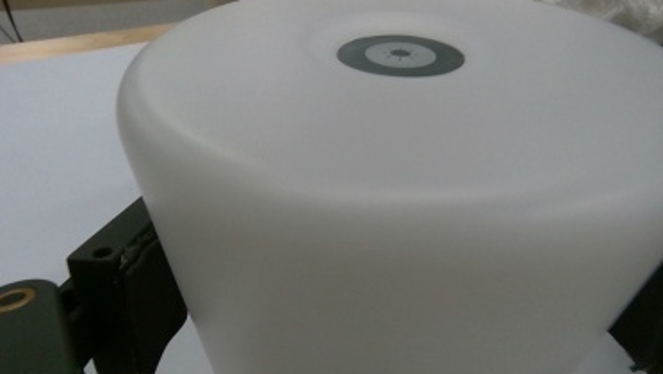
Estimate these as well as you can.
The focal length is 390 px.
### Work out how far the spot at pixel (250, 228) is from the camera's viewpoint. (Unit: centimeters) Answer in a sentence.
The camera is separated from the spot at pixel (250, 228) by 4.8 cm.

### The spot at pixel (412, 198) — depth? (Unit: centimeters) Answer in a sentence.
The distance from the camera to the spot at pixel (412, 198) is 4.4 cm.

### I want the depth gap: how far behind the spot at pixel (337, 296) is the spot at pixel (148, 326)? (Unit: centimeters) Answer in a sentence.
In this image, the spot at pixel (148, 326) is behind the spot at pixel (337, 296) by roughly 2.4 cm.

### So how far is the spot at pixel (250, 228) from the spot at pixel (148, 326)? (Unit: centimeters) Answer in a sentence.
In the real scene, the spot at pixel (250, 228) and the spot at pixel (148, 326) are separated by 4.2 cm, point to point.

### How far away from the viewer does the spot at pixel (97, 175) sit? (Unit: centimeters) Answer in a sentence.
The distance between the lens and the spot at pixel (97, 175) is 23.0 cm.

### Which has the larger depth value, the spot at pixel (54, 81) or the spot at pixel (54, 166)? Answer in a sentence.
Measured from the camera, the farther of the spot at pixel (54, 81) and the spot at pixel (54, 166) is the spot at pixel (54, 81).

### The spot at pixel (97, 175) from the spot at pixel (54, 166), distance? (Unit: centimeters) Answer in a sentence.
distance from the spot at pixel (97, 175) to the spot at pixel (54, 166) is roughly 2.7 cm

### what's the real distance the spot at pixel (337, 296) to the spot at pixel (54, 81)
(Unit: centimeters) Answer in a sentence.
In the real scene, the spot at pixel (337, 296) and the spot at pixel (54, 81) are separated by 35.0 cm, point to point.

